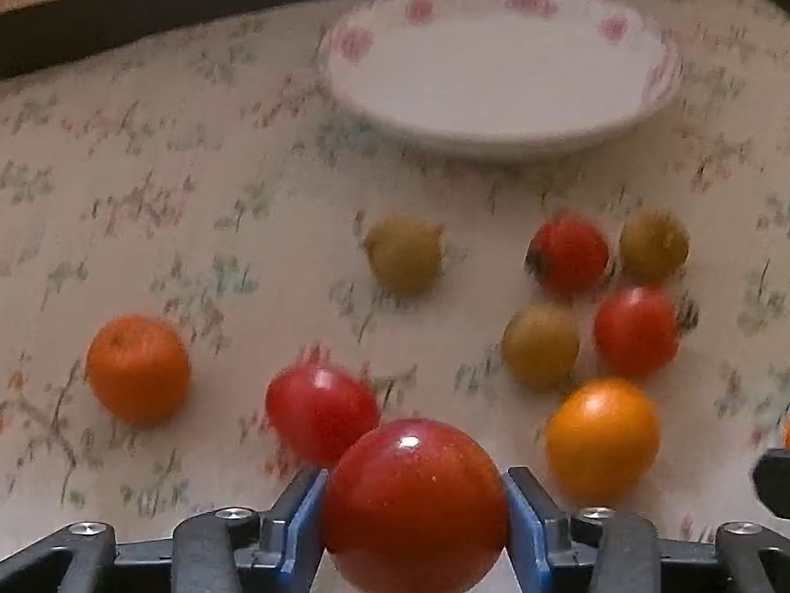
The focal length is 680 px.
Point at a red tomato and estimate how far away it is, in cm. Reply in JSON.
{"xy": [413, 510], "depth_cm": 12.4}
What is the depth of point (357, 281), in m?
0.256
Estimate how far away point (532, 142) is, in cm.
26.1
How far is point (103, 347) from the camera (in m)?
0.201
